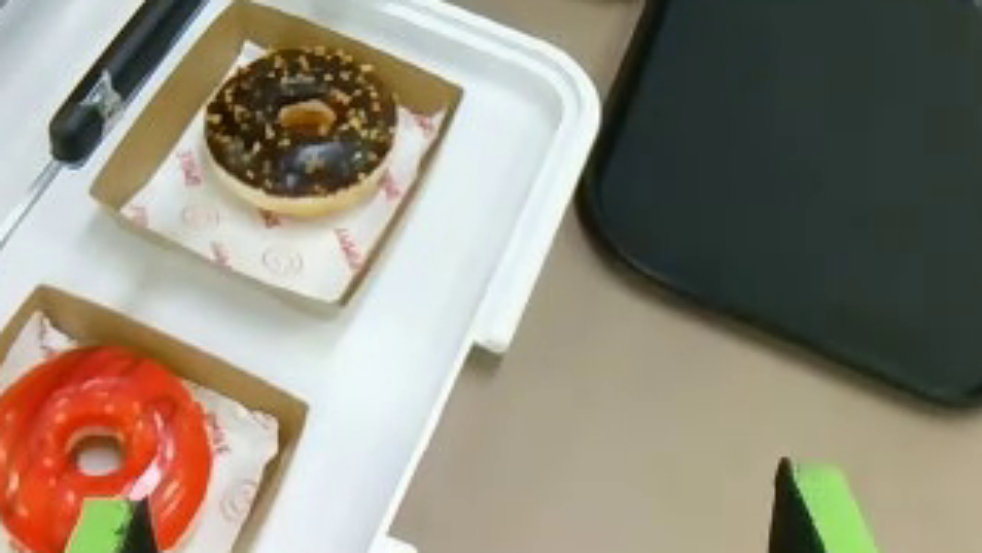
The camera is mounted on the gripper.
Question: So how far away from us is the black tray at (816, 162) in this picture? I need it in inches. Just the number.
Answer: 23.5

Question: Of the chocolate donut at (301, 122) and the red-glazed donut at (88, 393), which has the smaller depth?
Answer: red-glazed donut

